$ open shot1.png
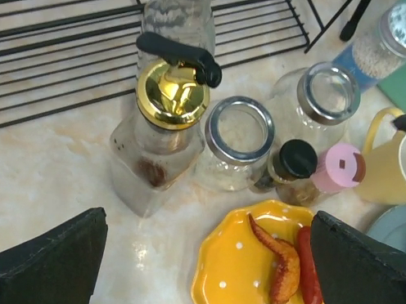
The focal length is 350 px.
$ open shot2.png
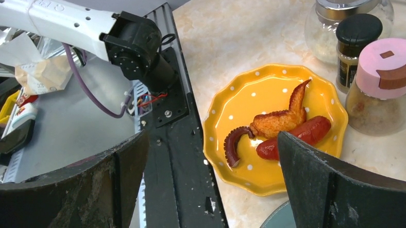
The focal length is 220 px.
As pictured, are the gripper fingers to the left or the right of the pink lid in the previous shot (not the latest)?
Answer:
Left
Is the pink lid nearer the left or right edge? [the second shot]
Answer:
Right
